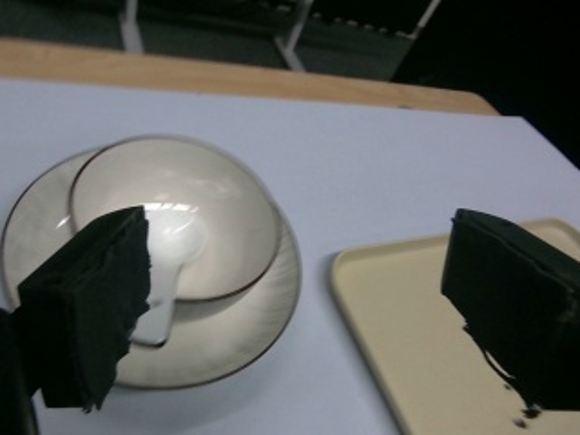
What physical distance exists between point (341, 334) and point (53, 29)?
1643 millimetres

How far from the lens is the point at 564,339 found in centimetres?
7.0

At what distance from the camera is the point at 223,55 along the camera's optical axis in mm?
1699

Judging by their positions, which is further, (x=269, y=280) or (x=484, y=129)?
(x=484, y=129)

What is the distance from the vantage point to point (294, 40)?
181.8cm

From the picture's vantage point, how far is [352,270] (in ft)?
1.07

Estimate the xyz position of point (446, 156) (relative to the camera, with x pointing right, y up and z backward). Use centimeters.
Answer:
(20.2, 7.9, -52.4)

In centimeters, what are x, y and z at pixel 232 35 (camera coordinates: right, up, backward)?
(-27.3, 86.4, -184.6)

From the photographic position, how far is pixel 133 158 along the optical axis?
9.11 inches

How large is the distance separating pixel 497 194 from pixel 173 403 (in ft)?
1.50

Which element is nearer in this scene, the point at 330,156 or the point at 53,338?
the point at 53,338

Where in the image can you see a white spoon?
(165, 272)

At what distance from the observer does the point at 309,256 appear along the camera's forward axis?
0.32 meters

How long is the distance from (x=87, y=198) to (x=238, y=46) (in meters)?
1.77

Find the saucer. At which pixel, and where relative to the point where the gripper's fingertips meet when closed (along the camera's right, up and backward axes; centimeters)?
[258,327], offset (-2.1, -6.1, -13.0)

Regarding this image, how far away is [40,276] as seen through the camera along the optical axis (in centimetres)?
6.3

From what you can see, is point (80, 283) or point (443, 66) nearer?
point (80, 283)

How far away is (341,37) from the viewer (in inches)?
89.74

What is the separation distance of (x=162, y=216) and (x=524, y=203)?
1.527ft
